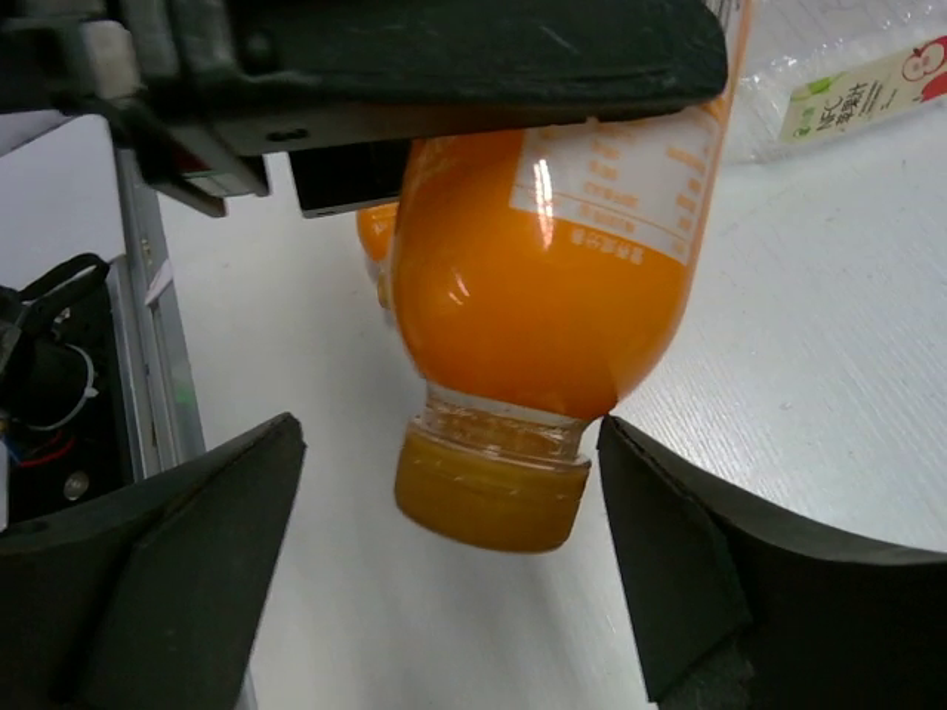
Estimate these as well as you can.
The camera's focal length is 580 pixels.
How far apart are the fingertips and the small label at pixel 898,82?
358 mm

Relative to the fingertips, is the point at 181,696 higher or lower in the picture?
lower

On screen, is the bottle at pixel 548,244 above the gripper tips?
yes

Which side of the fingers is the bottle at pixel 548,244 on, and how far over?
19 mm right

